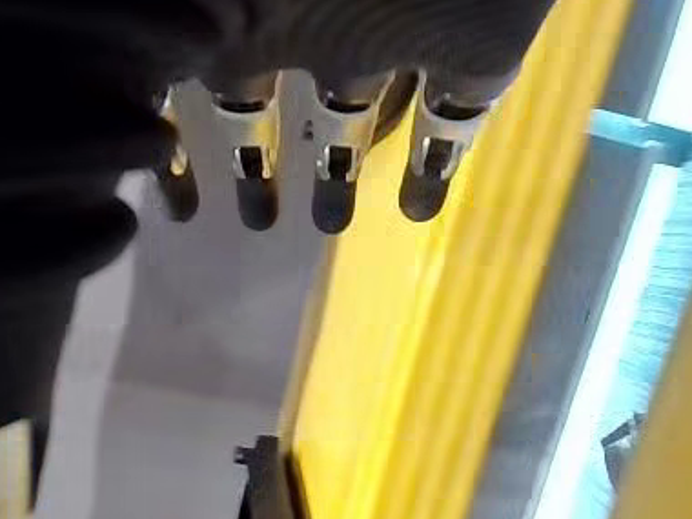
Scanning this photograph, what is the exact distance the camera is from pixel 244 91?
0.122 meters

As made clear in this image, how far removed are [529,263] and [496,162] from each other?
4.4 cm

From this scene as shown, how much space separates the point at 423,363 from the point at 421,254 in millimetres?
50

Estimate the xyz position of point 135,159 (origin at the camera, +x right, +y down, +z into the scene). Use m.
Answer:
(-0.024, -0.011, 0.065)

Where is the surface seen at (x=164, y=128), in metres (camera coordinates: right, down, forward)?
(-0.021, -0.015, 0.067)

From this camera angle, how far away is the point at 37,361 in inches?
2.68

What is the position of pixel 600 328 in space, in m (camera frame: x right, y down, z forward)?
(0.455, 0.131, 1.105)

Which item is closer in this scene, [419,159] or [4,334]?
[4,334]

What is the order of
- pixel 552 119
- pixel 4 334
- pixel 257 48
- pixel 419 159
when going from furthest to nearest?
pixel 552 119 → pixel 419 159 → pixel 257 48 → pixel 4 334

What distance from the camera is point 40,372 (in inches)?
2.74

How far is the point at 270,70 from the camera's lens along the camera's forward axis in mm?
97

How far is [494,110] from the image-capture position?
246 mm

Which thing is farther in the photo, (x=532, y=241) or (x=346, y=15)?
(x=532, y=241)

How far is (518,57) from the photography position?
0.100 meters

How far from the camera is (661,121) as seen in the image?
3.629 ft

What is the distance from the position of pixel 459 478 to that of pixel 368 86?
8.46 inches

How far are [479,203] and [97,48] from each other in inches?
8.24

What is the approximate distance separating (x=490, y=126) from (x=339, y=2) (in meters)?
0.178

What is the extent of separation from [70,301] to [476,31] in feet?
0.225

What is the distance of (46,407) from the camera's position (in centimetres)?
7.4

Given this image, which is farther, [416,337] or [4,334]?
[416,337]

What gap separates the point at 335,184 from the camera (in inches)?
6.24

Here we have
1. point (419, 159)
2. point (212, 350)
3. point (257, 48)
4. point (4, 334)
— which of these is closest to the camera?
point (4, 334)
